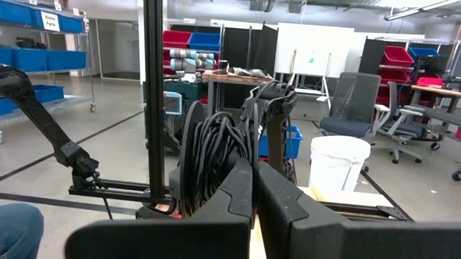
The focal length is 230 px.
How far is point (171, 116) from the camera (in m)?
2.597
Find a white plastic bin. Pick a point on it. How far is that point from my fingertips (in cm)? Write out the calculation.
Where the fingertips would meet: at (254, 170), depth ≈ 10.9 cm
White plastic bin: at (340, 152), depth ≈ 169.8 cm
Ahead = object depth - fingertip depth = 169.8 - 10.9 = 158.9 cm
Right of the fingertips ≈ 78.6 cm
Down from the fingertips ≈ 13.9 cm
Distance = √(ahead² + right² + down²) = √(158.9² + 78.6² + 13.9²) = 177.8 cm
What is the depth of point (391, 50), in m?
4.137
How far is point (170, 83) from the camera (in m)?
2.372
